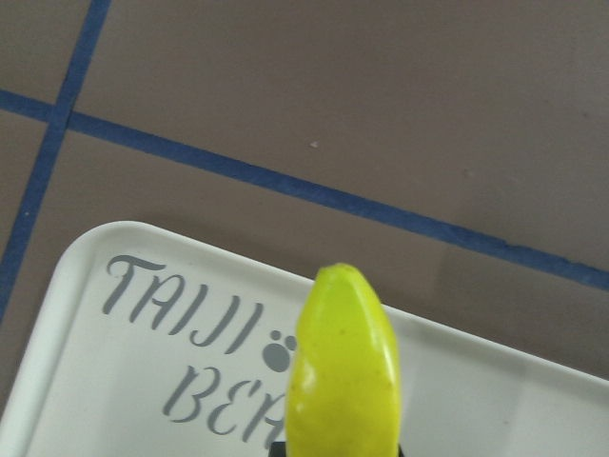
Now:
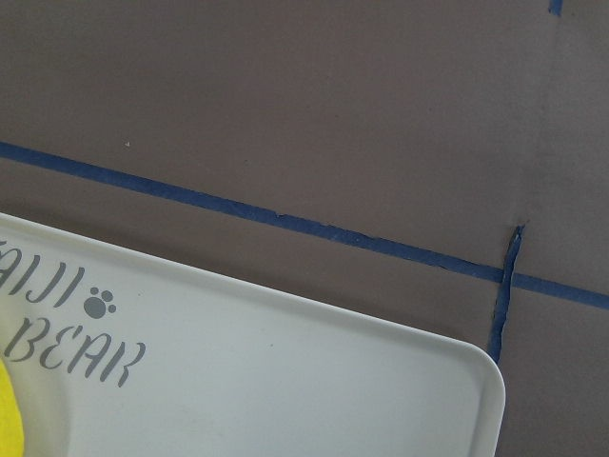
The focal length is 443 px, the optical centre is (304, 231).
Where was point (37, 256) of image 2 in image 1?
[204, 286]
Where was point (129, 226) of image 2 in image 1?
[319, 252]
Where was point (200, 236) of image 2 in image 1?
[408, 269]
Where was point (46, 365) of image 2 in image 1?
[215, 429]
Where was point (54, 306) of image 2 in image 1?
[226, 352]
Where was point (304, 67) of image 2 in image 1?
[545, 48]
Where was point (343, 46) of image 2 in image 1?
[596, 21]
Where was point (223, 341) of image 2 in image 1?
[438, 410]
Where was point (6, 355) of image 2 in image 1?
[165, 414]
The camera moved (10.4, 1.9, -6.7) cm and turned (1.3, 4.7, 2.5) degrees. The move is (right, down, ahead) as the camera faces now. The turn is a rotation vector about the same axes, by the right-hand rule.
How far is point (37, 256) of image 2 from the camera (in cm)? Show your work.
Same point in image 1: (204, 286)
Lens distortion: small
Without the rotation = (204, 286) rotated by (-1.3, -4.7, -2.5) degrees = (167, 303)
Disparity in x = 167 - 37 = 130 px
Pixels from centre = 167 - 304 = -137 px
Depth = (focal length × move right - pixels from centre × move ahead) / disparity = (443 × 10.4 - (-137) × (-6.7)) / 130 = (4607.2 - 917.9) / 130 = 3689.3 / 130 = 28.4 cm
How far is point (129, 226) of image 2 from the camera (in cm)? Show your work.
Same point in image 1: (319, 252)
Lens distortion: small
Without the rotation = (319, 252) rotated by (-1.3, -4.7, -2.5) degrees = (284, 262)
Disparity in x = 284 - 129 = 155 px
Pixels from centre = 284 - 304 = -20 px
Depth = (focal length × move right - pixels from centre × move ahead) / disparity = (443 × 10.4 - (-20) × (-6.7)) / 155 = (4607.2 - 134) / 155 = 4473.2 / 155 = 28.9 cm
